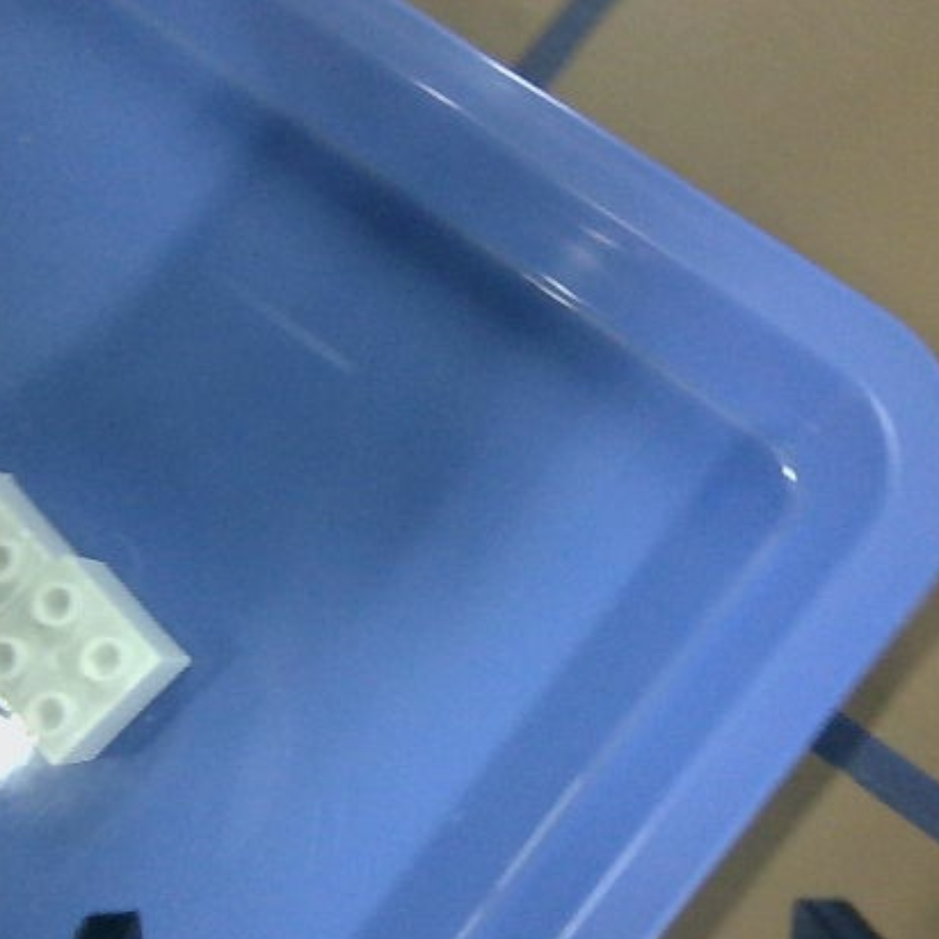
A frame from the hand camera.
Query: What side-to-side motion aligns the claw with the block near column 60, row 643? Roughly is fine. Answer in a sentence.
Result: I need to move sideways to line up with the block near column 60, row 643, and the move is 8 centimetres left.
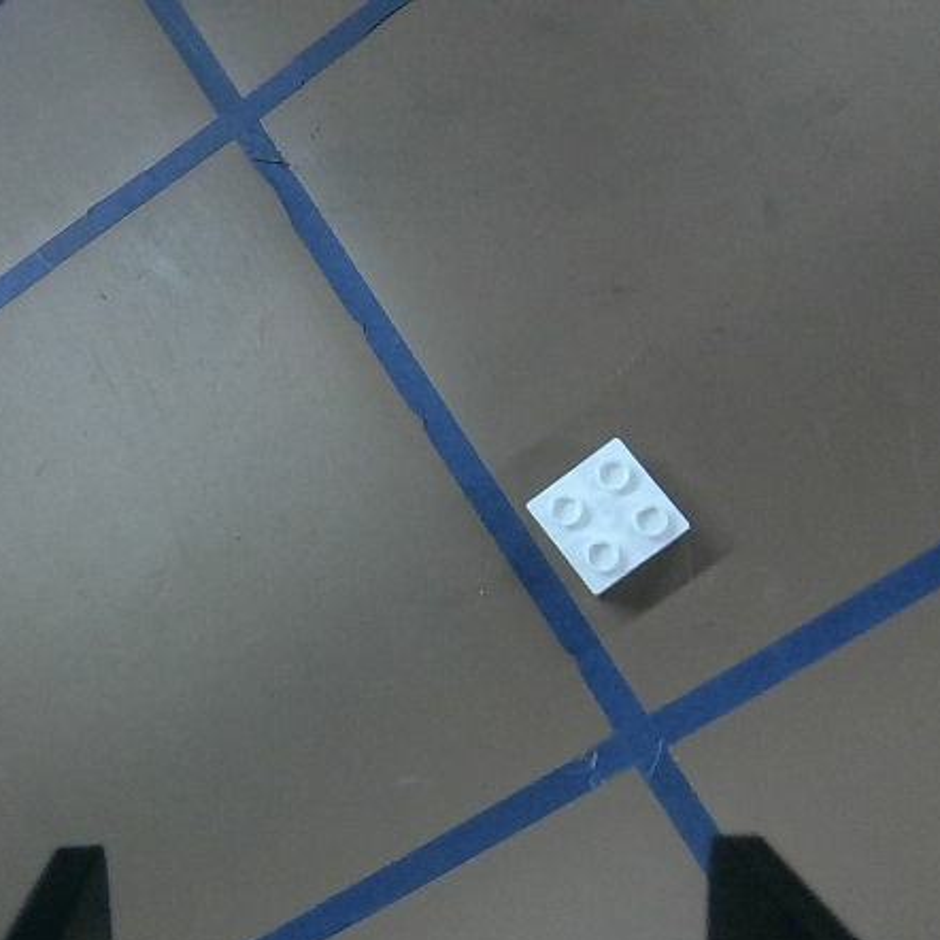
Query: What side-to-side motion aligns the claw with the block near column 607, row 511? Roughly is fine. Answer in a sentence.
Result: I need to move sideways to line up with the block near column 607, row 511, and the move is 6 centimetres right.
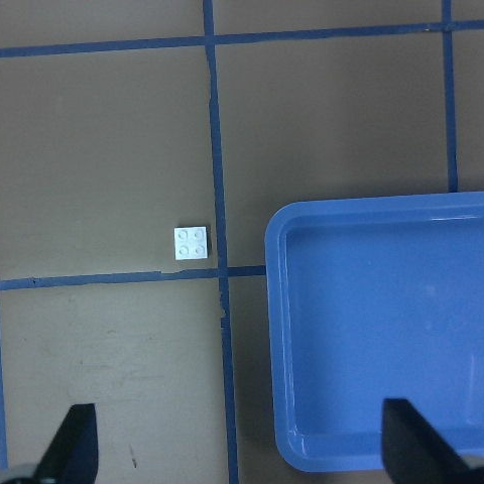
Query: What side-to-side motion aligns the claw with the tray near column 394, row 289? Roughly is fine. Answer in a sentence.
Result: I need to move sideways to line up with the tray near column 394, row 289, and the move is 19 centimetres right.
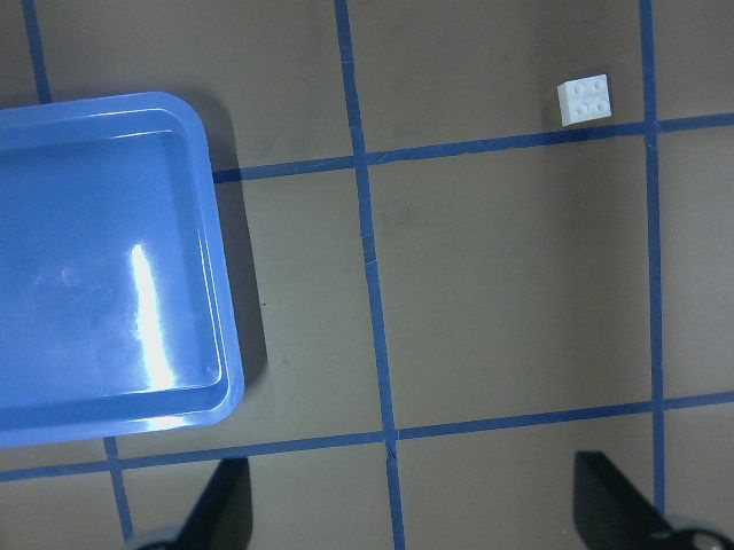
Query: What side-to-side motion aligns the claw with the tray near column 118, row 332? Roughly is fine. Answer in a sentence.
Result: I need to move sideways to line up with the tray near column 118, row 332, and the move is 23 centimetres left.
